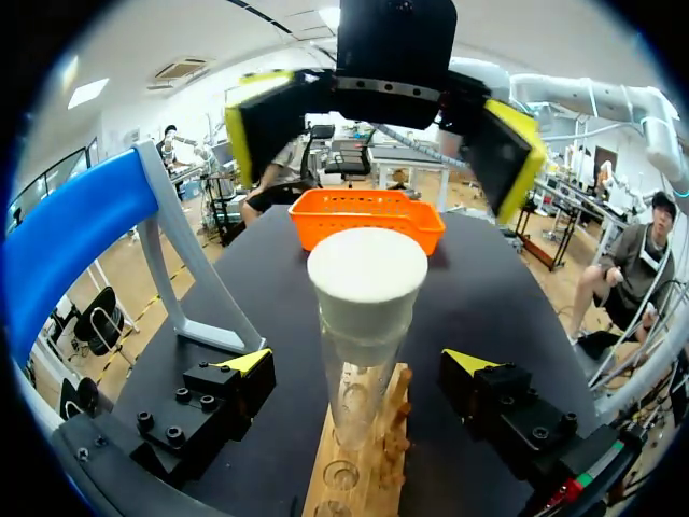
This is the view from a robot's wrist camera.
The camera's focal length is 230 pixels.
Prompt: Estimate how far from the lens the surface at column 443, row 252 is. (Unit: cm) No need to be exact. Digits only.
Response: 46

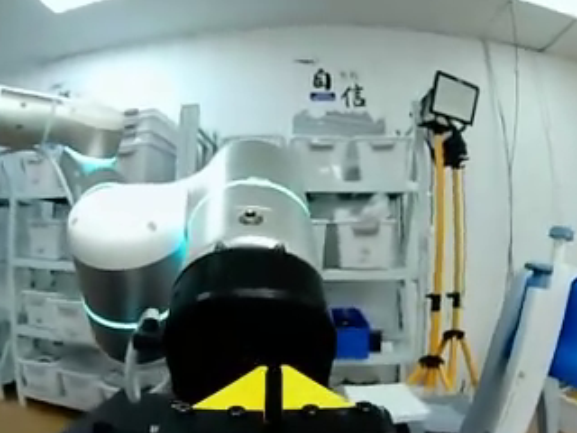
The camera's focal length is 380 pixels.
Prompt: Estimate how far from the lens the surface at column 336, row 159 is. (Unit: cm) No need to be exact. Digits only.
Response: 187

